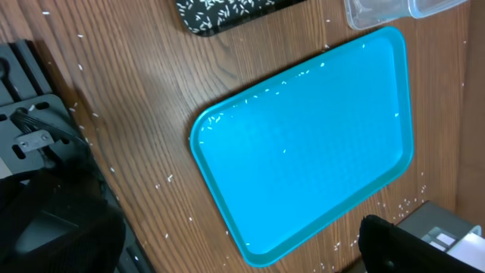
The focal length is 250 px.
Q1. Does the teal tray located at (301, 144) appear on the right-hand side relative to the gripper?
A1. yes

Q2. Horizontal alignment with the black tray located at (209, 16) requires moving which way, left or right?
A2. Left, I think.

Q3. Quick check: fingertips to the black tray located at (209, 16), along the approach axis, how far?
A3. About 0.265 meters along the axis.

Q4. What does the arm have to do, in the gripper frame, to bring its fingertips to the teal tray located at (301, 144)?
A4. Move 0.097 meters right, 0.118 meters down and 0.291 meters forward.

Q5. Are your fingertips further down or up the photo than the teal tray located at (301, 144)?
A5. The fingertips are further down in the photo.

